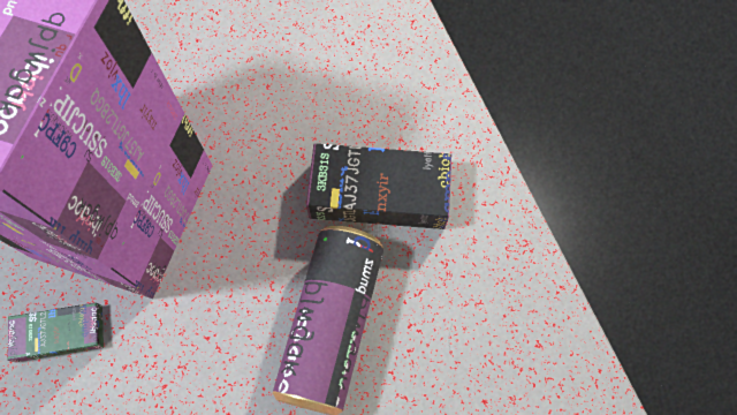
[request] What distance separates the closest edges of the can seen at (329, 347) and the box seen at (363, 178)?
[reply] 0.017 m
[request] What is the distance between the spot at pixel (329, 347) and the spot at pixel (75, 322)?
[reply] 0.205 m
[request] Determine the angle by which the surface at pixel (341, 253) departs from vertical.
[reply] 85 degrees
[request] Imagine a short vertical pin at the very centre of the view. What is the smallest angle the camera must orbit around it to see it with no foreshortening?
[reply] 70 degrees
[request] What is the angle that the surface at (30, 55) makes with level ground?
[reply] 0 degrees
